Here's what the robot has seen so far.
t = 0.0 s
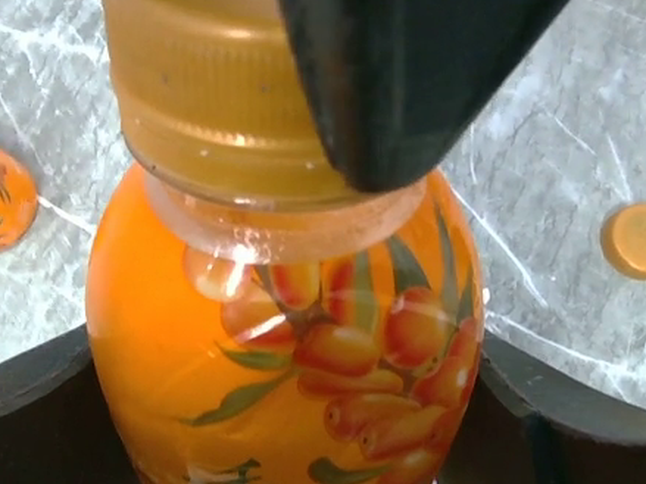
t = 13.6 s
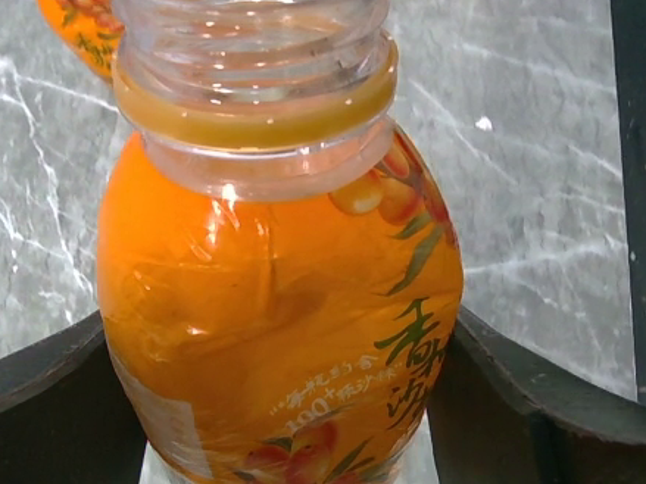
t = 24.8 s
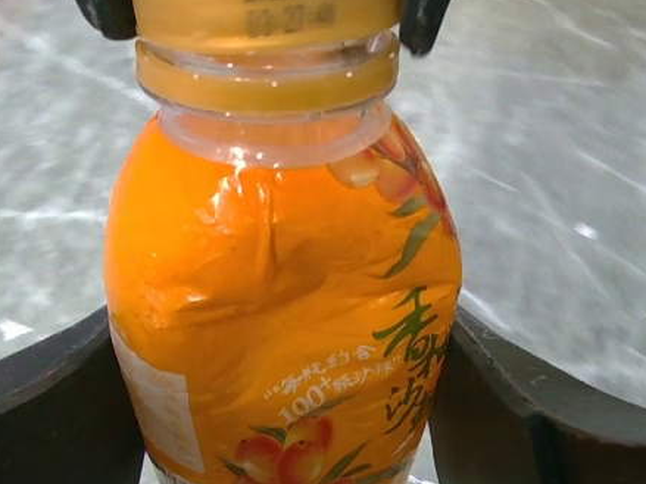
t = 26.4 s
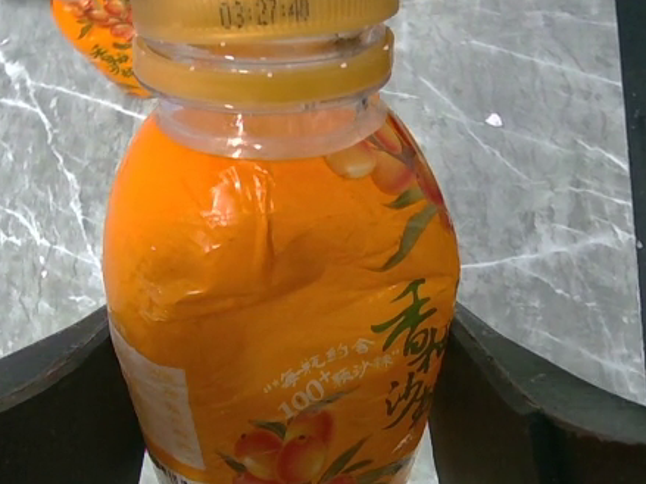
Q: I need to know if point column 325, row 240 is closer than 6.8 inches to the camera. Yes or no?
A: yes
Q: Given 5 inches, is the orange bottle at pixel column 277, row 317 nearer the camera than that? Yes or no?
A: yes
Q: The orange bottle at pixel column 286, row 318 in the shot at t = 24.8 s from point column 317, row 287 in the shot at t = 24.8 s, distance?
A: Estimated: 0.3 inches.
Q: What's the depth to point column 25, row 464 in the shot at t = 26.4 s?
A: Estimated at 3.0 inches.
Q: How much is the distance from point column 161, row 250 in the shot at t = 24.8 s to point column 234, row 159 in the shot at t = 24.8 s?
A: Around 0.7 inches.
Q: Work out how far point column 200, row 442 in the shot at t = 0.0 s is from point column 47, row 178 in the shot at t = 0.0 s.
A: 11.9 inches or so.
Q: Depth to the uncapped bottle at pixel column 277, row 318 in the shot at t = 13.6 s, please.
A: 3.3 inches from the camera.
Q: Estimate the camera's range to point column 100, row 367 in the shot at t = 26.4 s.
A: I'd say 4.0 inches.
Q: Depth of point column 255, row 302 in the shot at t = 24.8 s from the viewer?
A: Roughly 3.5 inches.
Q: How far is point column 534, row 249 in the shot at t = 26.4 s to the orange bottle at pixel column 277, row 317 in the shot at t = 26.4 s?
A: 10.2 inches or so.
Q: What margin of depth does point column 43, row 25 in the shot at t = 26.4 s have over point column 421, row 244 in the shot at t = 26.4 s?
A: Around 13.9 inches, I think.
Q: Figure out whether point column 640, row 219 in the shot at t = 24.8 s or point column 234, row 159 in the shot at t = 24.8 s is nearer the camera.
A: Point column 234, row 159 in the shot at t = 24.8 s is closer.
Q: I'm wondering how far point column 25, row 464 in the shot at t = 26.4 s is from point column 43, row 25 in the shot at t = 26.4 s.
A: Roughly 18.1 inches in a straight line.
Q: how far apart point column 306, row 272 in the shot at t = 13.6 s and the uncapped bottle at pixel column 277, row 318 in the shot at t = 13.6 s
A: Estimated: 0.3 inches.
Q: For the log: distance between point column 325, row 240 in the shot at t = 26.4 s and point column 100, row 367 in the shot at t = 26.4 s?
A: About 1.9 inches.
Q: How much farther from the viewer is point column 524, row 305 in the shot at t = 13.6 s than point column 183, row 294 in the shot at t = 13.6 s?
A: Point column 524, row 305 in the shot at t = 13.6 s is 8.4 inches farther back.
